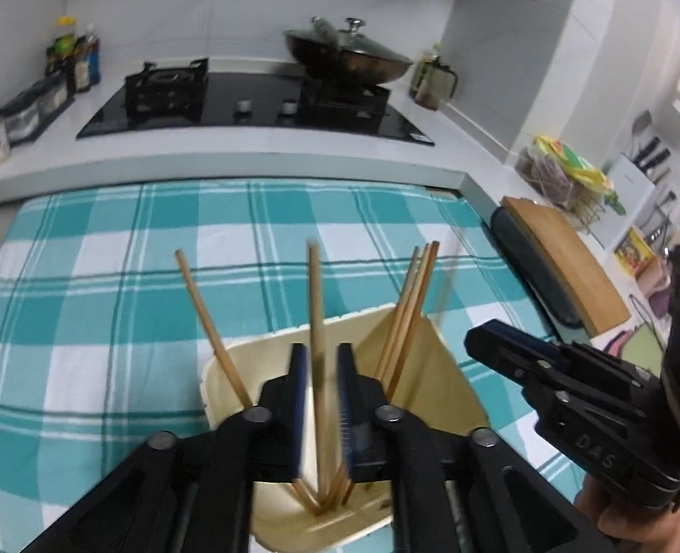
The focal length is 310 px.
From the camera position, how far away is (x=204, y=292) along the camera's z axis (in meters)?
0.33

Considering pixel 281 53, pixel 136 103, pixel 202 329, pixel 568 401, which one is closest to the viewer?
pixel 568 401

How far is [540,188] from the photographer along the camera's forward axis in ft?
2.24

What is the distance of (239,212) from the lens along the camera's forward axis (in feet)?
1.40

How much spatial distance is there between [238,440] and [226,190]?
445 millimetres

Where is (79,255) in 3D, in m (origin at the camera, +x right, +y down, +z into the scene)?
(-0.342, -0.027, 0.306)

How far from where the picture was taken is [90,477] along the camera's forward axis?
6.50 inches

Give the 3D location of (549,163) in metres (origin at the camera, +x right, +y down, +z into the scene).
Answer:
(0.549, -0.286, 0.638)

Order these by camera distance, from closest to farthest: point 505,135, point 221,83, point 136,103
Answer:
point 136,103 → point 221,83 → point 505,135

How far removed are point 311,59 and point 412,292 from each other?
0.61 m

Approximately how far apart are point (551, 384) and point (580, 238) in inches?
25.40

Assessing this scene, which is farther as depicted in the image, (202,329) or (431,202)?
(431,202)

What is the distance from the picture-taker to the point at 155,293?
0.31m

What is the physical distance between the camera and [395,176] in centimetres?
57.1

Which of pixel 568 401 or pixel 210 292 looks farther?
pixel 210 292

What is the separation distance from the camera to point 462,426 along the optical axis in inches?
7.49

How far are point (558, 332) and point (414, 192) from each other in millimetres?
374

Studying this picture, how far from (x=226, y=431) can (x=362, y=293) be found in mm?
328

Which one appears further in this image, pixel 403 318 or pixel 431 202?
pixel 431 202

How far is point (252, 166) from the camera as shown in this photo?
46.9 centimetres

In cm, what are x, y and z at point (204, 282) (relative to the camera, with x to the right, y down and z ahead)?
(-15.7, 0.7, 34.0)

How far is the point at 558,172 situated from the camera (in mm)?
623

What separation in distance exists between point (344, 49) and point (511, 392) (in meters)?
0.66
